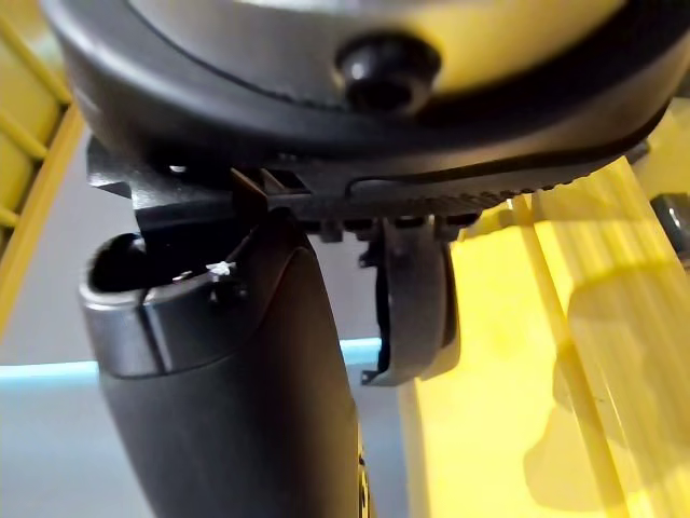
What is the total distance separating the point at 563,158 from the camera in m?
0.066

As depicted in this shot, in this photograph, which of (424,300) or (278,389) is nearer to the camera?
(278,389)

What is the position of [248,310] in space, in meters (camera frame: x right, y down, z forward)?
(-0.016, 0.007, 0.051)

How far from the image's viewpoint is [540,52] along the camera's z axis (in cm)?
5.2

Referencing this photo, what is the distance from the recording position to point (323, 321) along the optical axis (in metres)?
0.071

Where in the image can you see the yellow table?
[506, 356]

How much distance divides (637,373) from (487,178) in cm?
6.8

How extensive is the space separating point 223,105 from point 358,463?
0.090m

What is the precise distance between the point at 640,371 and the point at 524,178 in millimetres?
62

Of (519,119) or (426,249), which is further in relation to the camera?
(426,249)

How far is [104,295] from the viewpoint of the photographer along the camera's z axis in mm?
47

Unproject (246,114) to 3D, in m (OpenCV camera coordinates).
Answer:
(-0.018, -0.025, 0.054)

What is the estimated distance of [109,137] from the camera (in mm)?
63

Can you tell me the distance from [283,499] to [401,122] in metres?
0.071

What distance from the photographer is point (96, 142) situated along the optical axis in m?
0.070

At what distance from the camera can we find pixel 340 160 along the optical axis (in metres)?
0.060

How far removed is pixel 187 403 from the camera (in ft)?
0.158

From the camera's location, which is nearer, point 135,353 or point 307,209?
point 135,353
